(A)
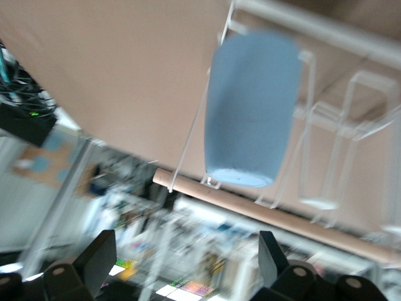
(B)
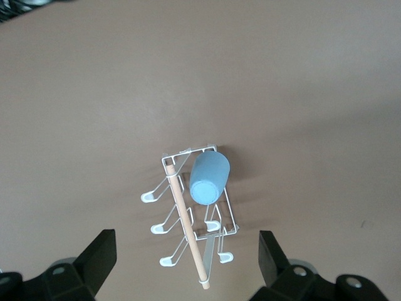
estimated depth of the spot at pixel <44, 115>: 24.0 inches
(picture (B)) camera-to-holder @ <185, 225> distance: 17.0 inches
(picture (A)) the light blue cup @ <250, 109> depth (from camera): 6.5 inches
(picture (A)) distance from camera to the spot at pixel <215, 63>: 8.0 inches
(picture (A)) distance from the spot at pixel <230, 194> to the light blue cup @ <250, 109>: 3.4 inches
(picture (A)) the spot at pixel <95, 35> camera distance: 13.5 inches
